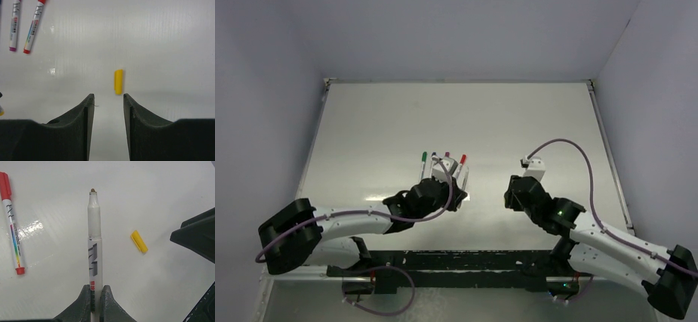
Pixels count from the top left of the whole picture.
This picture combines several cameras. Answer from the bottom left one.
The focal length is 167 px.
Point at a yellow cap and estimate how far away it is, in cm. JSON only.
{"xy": [139, 241], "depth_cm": 28.7}
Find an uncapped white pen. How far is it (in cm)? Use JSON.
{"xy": [93, 242], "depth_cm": 10.9}
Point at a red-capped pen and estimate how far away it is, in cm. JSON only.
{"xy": [10, 221], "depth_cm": 21.0}
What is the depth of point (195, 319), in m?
0.307
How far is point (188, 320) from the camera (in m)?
0.299
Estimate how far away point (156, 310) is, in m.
0.277
